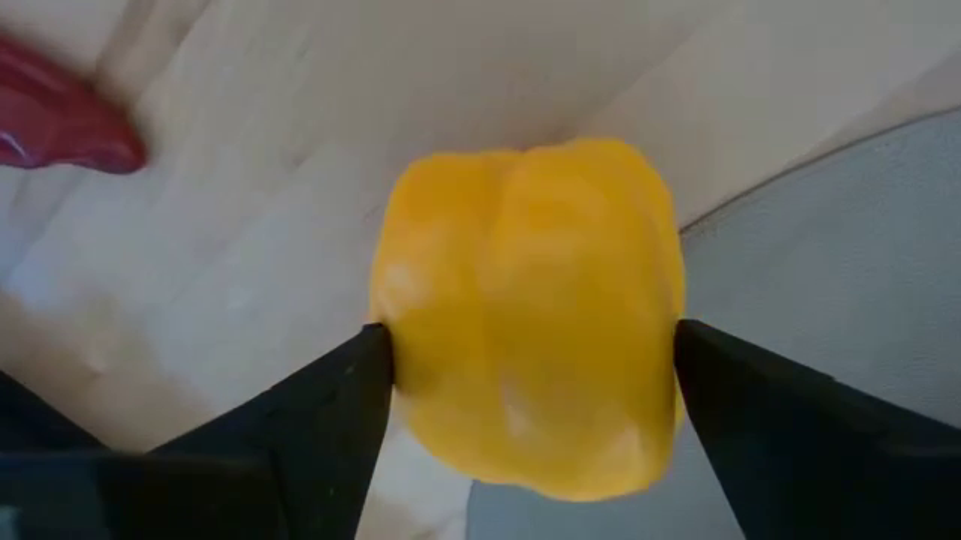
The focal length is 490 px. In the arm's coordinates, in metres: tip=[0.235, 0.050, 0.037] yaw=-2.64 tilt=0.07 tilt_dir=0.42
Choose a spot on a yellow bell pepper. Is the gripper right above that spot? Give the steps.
Yellow bell pepper: pixel (526, 306)
Where the gripper would land: (524, 352)
Offset right in the picture ≈ -0.001 m
Offset up in the picture ≈ 0.017 m
Picture right, in the arm's axes = (cos(yaw), sin(yaw)) = (cos(-2.64), sin(-2.64)) = (-0.877, -0.481)
Picture up, in the arm's axes = (-sin(yaw), cos(yaw)) = (0.481, -0.877)
Move = offset right × picture right + offset up × picture up = -0.001 × (-0.877, -0.481) + 0.017 × (0.481, -0.877) = (0.009, -0.014) m
Goal = tip + move = (0.235, 0.050) + (0.009, -0.014) = (0.244, 0.036) m
Length of the move = √(0.009² + (-0.014)²) = 0.017 m
Lined up (within 0.02 m)? 0.017 < 0.02, so yes
